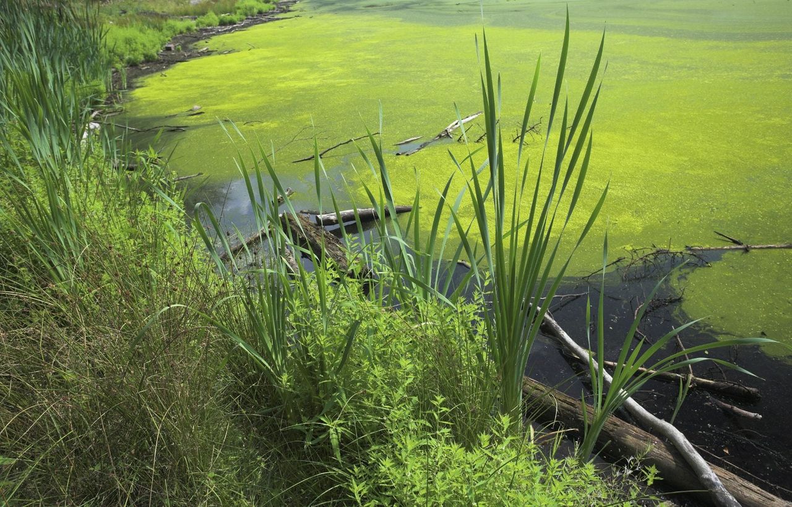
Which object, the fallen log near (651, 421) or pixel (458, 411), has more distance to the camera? The more distant is the fallen log near (651, 421).
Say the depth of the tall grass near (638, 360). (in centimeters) Close to 348.3 cm.
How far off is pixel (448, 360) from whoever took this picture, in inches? About 151.9 in.
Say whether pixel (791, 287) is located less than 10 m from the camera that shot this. Yes.
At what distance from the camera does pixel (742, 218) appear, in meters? It's 6.639 m away.
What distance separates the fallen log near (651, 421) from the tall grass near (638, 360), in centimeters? I get 114.0 cm.
